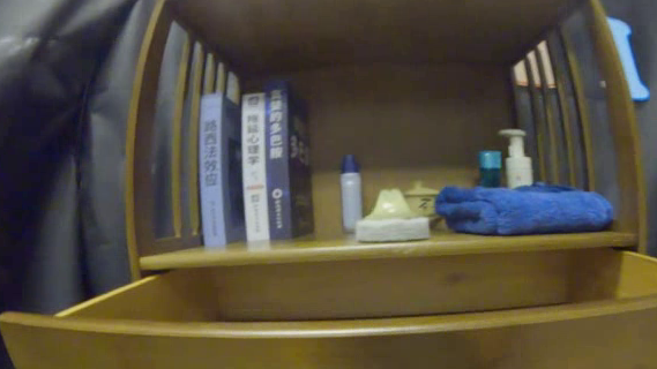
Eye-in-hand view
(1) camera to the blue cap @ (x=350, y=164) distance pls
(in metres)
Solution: 0.620 metres or so.
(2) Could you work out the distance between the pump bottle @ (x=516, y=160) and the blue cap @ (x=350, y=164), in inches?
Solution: 11.2 inches
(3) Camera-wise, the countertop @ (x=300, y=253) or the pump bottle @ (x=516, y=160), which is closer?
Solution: The countertop is nearer.
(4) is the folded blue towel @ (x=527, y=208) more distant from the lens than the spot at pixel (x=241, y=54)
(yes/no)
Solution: No.
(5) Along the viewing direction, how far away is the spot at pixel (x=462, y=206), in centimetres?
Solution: Estimated at 42.3 centimetres.
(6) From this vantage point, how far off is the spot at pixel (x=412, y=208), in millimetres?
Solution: It's about 577 millimetres away.
